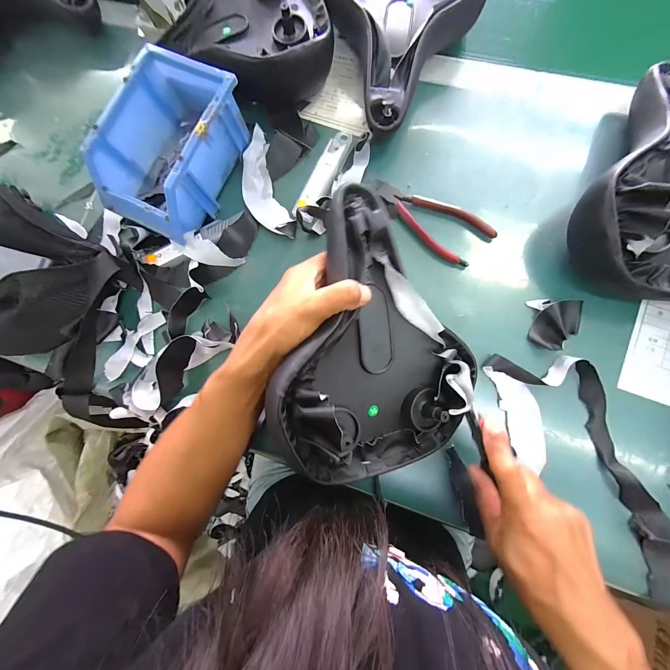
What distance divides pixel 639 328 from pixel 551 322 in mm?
96

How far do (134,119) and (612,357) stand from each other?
1.957ft

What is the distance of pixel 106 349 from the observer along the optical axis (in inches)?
13.61

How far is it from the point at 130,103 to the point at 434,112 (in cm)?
36.0

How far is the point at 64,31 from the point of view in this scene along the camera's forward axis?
42.2 centimetres

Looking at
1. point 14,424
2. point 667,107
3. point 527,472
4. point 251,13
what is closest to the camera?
point 527,472

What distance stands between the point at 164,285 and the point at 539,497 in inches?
17.06

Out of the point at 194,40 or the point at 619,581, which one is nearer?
the point at 619,581

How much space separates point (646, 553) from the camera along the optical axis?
0.882 feet

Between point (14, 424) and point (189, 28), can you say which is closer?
point (189, 28)

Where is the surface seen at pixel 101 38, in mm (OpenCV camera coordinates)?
(-358, -455, 432)

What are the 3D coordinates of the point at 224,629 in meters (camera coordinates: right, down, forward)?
(-0.049, 0.131, 0.126)

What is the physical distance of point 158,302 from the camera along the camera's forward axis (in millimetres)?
355

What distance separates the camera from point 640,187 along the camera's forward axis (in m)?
0.246

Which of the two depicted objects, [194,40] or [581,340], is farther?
[194,40]

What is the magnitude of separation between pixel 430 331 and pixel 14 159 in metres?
0.634

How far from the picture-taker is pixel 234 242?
34.3 cm

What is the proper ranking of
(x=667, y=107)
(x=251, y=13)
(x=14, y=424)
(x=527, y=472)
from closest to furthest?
(x=527, y=472) → (x=667, y=107) → (x=251, y=13) → (x=14, y=424)

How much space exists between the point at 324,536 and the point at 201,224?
13.81 inches

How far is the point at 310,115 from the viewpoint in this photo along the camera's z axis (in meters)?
0.365

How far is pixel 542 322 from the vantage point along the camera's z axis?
0.301 meters

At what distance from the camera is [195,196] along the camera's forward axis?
0.320 metres

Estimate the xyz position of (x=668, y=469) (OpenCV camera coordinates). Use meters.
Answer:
(0.332, 0.134, 0.281)
